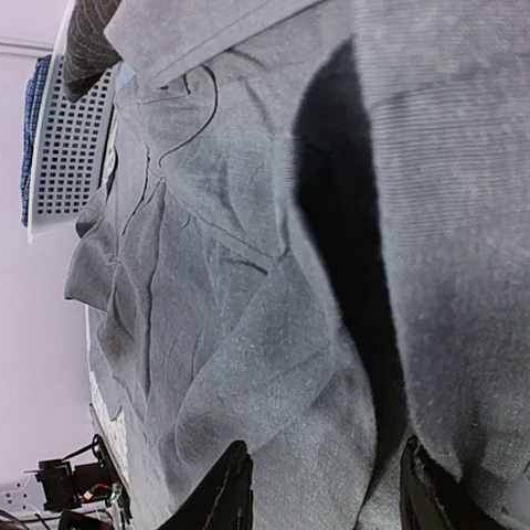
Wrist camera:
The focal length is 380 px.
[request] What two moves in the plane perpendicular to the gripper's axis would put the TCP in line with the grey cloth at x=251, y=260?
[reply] 2.8 cm to the left and 2.7 cm up
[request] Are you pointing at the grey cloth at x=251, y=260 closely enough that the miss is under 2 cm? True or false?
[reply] False
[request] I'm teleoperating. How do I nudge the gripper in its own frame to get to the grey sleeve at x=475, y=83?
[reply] 3.3 cm to the right, 9.2 cm up and 2.0 cm forward
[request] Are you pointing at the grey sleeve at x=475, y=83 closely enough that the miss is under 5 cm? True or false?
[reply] False
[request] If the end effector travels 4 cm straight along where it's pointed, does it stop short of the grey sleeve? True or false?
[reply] False
